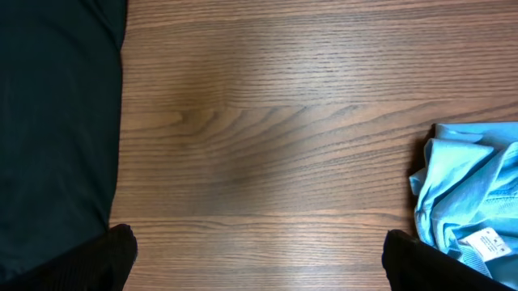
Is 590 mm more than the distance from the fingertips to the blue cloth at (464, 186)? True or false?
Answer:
true
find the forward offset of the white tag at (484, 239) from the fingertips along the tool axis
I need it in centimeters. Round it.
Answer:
It's 14 cm.
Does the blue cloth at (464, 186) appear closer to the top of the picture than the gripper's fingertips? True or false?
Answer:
True.
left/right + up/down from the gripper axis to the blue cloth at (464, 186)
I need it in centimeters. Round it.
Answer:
It's 20 cm to the right and 8 cm down in the gripper's frame.
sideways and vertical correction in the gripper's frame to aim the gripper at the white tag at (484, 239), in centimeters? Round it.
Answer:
To line the gripper up with the white tag at (484, 239) in its own frame, it should move 24 cm to the right and 14 cm down.
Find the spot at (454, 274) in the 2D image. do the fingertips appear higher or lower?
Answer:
The fingertips are higher in the 2D image.
